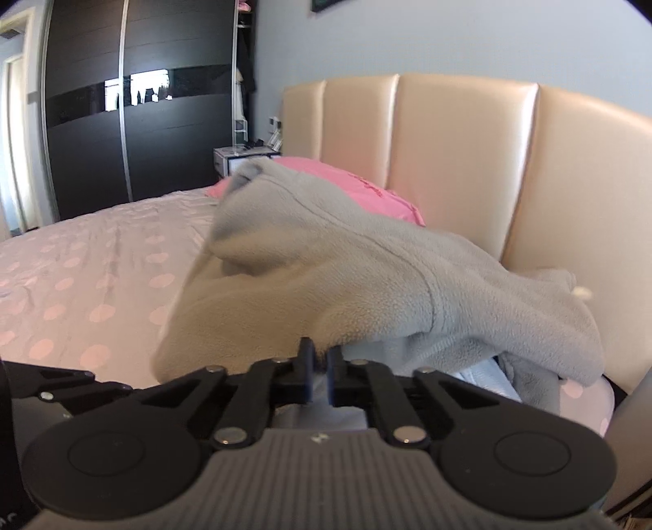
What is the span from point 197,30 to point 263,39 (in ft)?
1.803

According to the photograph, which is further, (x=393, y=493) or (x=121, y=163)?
(x=121, y=163)

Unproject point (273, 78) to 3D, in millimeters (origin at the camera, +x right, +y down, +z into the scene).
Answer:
(-340, -1370, 1810)

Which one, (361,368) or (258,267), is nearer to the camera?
(361,368)

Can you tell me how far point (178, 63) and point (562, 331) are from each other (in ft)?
8.628

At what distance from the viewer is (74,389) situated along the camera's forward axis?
0.123m

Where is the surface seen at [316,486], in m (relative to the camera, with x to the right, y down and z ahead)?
(-0.001, 0.036, 0.043)

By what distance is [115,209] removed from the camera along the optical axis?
1237 millimetres

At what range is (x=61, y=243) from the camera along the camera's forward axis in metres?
0.896

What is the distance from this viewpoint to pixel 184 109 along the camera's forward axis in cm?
197.1

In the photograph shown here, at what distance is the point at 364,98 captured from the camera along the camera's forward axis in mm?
949

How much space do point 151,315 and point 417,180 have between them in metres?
0.798

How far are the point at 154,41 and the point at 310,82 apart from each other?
4.887 ft

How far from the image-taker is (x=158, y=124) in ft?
6.304

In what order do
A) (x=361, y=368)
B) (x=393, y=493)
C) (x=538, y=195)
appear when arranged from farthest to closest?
1. (x=538, y=195)
2. (x=361, y=368)
3. (x=393, y=493)

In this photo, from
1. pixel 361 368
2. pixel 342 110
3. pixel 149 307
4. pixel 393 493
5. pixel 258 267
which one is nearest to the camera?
pixel 393 493

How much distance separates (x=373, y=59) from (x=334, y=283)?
1.160 m

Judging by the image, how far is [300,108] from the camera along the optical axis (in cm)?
136.7

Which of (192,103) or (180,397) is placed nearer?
(180,397)

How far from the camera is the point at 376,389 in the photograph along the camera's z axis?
79 mm

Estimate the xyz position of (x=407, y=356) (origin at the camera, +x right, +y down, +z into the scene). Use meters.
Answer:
(0.052, 0.050, 0.175)

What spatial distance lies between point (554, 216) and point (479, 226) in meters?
0.219

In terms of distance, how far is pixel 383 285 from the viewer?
18.1 centimetres
